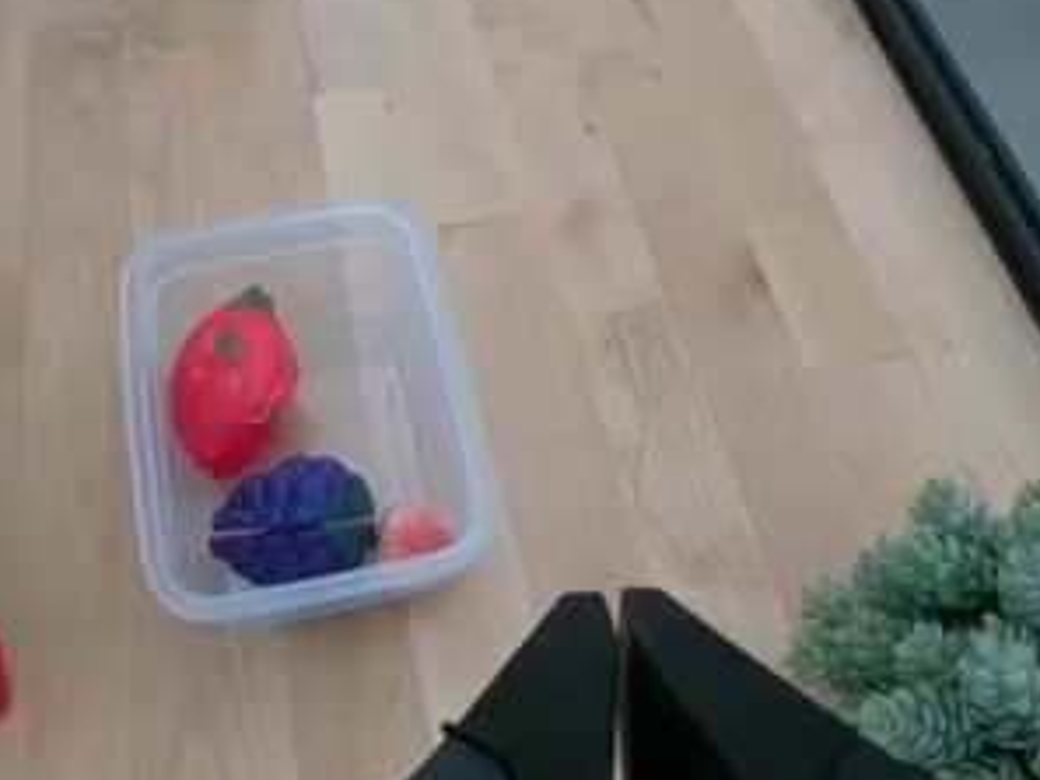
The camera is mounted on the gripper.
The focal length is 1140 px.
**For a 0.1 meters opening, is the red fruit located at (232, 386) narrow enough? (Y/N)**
Y.

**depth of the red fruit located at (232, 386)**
427 millimeters.

